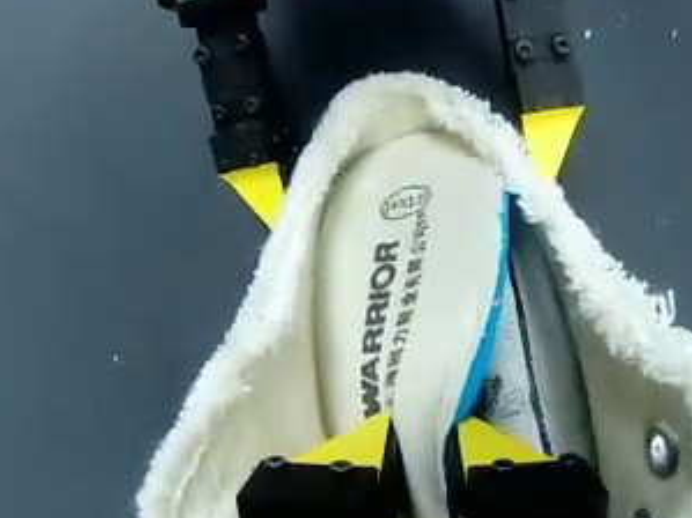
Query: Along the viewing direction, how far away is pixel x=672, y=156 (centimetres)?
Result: 15.6 cm
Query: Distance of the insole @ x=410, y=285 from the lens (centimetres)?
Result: 11.8 cm
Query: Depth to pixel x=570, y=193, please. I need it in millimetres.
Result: 164 mm
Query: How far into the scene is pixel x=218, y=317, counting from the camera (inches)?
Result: 7.3 in
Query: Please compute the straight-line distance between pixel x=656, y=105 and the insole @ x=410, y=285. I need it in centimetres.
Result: 13.5 cm
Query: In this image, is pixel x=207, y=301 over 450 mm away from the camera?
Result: No
